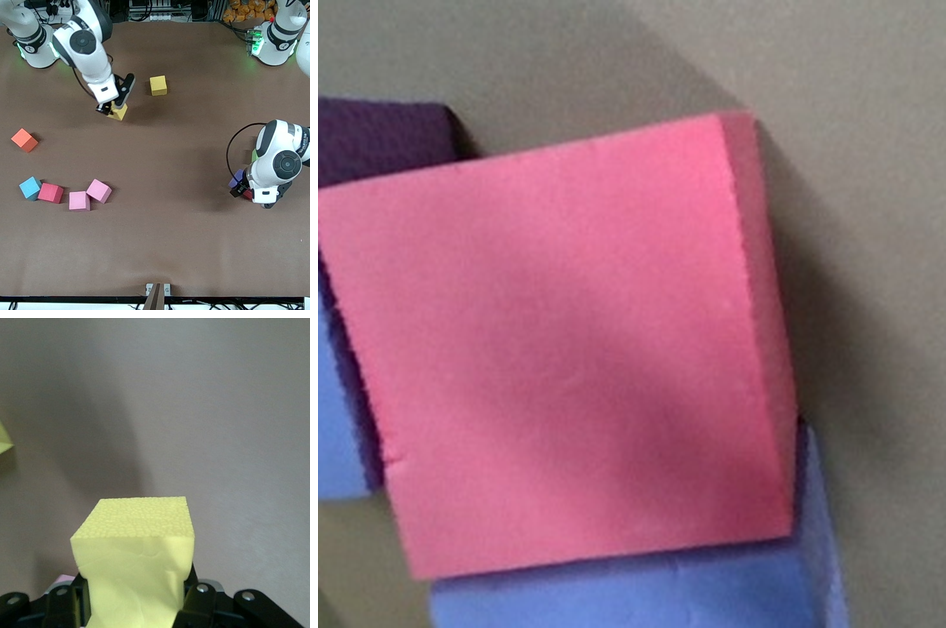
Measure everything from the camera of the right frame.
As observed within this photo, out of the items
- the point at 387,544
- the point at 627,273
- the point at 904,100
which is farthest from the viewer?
the point at 387,544

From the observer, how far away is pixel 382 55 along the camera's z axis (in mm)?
188

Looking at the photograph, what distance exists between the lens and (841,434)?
0.184 m

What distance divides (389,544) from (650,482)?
10.4cm

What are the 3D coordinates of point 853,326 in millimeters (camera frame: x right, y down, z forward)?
(44, 2, 179)

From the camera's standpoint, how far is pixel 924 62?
0.167 m

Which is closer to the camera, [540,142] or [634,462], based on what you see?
[634,462]

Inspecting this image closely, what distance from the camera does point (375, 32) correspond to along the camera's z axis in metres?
0.187

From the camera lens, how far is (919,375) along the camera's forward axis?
17.9cm

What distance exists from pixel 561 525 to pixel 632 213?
47 mm

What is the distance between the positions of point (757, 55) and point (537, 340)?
7.7cm

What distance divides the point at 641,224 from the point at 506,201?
1.8 cm

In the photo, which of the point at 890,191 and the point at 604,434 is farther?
the point at 890,191

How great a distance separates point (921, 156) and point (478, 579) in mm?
110

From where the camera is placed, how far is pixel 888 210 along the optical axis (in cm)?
17.3

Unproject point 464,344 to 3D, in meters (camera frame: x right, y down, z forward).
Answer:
(-0.023, 0.004, 0.132)

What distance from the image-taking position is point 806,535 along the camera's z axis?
5.57 inches

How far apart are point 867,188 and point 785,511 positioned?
7.3 cm

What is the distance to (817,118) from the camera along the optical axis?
0.567 feet

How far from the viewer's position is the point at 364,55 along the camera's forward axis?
18.9 cm

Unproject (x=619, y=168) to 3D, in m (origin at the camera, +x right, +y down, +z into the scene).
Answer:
(-0.001, -0.019, 0.122)

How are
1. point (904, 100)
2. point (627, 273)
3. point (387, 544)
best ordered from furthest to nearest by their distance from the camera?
point (387, 544)
point (904, 100)
point (627, 273)

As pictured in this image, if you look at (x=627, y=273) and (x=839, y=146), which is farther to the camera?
(x=839, y=146)
